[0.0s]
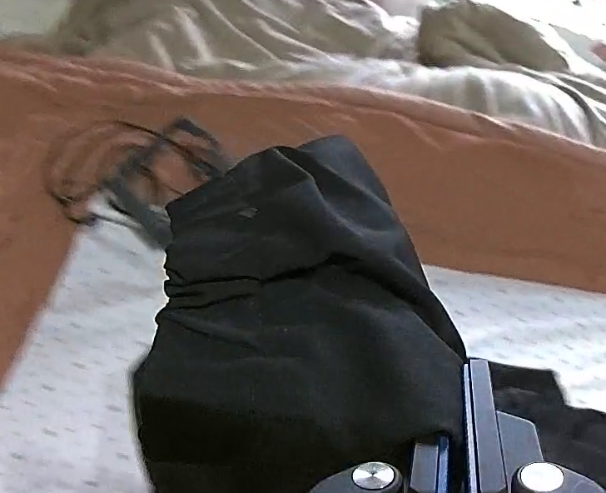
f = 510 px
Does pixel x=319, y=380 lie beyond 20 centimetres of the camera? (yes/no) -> no
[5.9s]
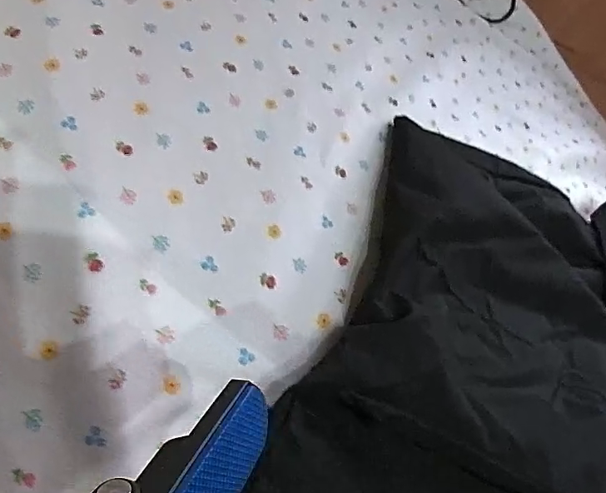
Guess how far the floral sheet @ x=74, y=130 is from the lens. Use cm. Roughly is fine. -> 19
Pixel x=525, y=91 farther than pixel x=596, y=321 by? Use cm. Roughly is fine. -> 12
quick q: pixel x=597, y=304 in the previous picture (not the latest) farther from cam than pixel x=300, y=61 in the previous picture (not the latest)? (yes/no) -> no
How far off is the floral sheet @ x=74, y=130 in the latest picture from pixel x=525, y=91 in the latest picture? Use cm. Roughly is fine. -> 39
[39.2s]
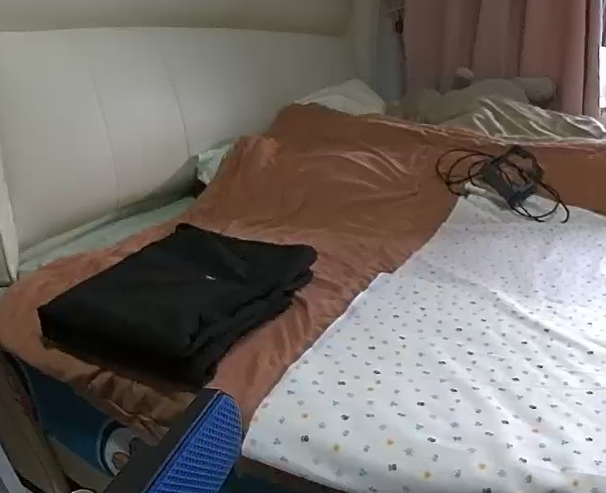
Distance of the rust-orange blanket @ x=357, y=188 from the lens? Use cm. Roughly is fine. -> 104
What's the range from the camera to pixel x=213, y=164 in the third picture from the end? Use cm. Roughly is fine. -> 62
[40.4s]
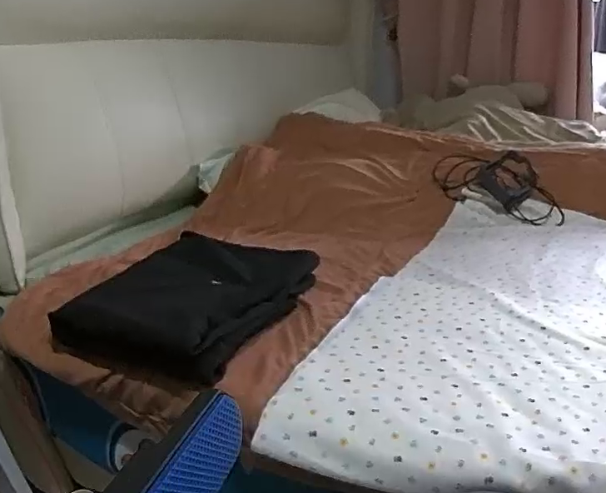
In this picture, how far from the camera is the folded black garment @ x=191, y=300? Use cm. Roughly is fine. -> 58
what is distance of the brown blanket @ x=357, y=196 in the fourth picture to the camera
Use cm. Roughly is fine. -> 106
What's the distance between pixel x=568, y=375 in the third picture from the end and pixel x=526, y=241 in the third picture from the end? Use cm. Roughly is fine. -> 9
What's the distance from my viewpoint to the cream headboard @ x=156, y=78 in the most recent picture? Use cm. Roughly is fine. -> 105
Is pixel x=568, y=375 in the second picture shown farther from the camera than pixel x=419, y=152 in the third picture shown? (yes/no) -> no
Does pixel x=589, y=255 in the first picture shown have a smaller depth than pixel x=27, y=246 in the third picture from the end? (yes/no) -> no
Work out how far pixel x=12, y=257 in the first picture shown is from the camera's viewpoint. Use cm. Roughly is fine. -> 54
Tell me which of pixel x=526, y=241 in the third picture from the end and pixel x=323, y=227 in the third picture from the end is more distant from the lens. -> pixel x=526, y=241 in the third picture from the end
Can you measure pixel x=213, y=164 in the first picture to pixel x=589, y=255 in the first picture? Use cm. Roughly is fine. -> 54
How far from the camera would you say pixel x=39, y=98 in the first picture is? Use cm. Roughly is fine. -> 63
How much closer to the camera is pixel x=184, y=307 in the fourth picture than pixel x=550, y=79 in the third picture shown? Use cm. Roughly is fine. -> 112
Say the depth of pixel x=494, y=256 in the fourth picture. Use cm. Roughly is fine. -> 86
